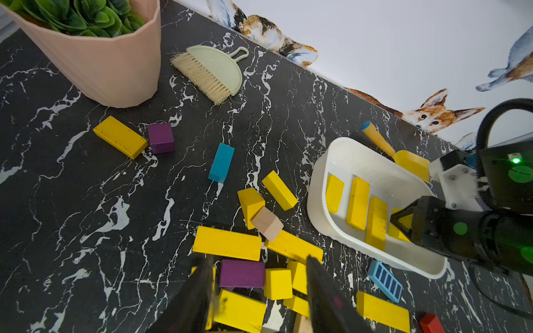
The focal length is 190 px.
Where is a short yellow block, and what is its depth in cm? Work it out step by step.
Position in the image: (217, 242)
Endpoints: (195, 238), (260, 248)
Span in pixels = sqrt((260 - 195)^2 + (248 - 238)^2) = 66 px
Physical span: about 8.8 cm
Distance from the camera = focal length * physical span / span in pixels = 190 * 8.8 / 66 = 25.3 cm
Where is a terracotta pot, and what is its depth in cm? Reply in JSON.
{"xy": [112, 67], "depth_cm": 20.4}
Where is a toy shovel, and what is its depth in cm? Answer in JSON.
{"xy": [408, 160], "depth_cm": 44.5}
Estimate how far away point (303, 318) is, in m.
0.243
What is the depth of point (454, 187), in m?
0.258
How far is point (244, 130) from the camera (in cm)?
33.9
